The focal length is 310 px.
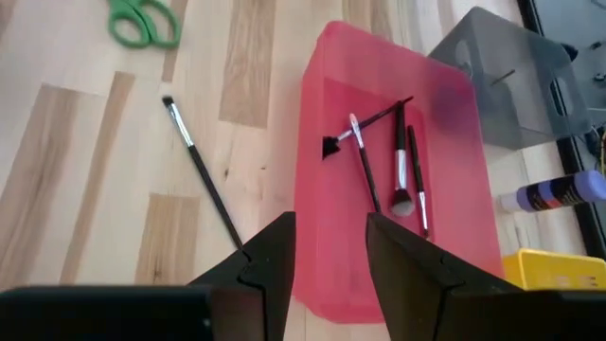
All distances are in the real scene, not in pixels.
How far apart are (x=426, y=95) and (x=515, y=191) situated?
171 mm

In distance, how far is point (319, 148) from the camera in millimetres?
238

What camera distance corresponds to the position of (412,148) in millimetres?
359

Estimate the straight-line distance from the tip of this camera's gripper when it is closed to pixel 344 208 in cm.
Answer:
19.7

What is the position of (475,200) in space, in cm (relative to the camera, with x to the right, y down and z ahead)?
(17.3, 2.8, 30.8)

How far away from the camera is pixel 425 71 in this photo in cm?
33.6

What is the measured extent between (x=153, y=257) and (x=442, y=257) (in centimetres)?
21.6

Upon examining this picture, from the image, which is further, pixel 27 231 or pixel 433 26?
pixel 433 26

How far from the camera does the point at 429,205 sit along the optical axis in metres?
0.35

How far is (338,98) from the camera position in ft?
1.13

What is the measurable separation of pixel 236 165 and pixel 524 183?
0.41 metres

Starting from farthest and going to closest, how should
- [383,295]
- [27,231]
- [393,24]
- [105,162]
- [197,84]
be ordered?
[393,24], [197,84], [105,162], [27,231], [383,295]

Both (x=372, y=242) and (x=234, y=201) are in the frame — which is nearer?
(x=372, y=242)

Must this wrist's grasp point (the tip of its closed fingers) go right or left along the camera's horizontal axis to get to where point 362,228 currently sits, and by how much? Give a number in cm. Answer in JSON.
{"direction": "right", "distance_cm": 4.8}

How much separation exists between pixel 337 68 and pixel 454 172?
17.1 centimetres

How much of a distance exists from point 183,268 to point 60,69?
18.3 centimetres

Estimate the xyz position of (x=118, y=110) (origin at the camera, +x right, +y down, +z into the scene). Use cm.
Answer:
(-14.9, -5.0, 24.7)

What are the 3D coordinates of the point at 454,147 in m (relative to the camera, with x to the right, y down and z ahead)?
(0.169, -0.028, 0.343)

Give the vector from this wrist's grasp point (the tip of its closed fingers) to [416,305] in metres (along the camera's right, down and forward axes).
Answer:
(0.014, 0.011, -0.041)

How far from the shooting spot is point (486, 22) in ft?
1.26

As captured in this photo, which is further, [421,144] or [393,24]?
[393,24]

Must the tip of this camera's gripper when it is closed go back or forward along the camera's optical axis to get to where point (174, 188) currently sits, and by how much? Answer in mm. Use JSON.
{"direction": "forward", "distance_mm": 138}

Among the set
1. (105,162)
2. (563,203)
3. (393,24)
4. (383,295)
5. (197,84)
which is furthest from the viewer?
(393,24)

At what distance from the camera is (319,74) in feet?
0.86

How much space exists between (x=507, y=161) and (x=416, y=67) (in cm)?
22.1

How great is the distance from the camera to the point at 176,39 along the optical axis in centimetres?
28.3

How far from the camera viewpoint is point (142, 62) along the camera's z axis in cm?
26.7
